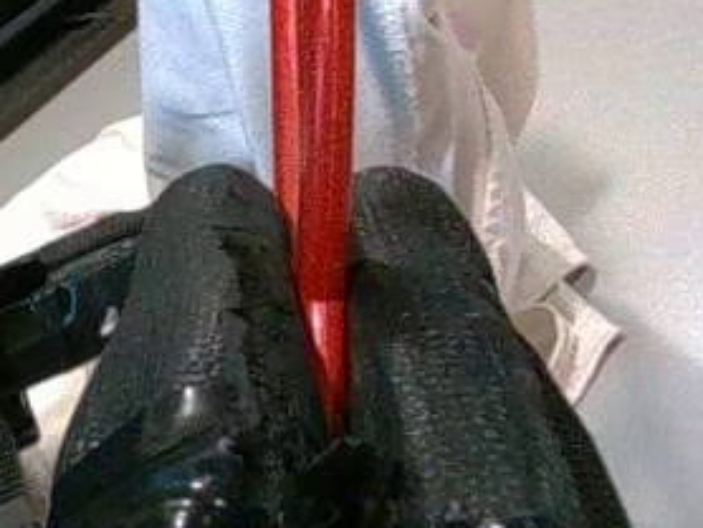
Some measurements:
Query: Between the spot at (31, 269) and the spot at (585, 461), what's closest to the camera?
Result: The spot at (585, 461)
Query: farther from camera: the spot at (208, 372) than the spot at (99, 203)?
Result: No
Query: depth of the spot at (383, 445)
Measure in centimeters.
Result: 6.4cm
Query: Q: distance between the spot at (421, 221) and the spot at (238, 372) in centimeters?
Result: 2.5cm
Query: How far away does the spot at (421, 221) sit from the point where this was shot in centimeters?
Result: 8.2cm
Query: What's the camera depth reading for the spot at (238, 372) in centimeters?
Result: 6.3cm
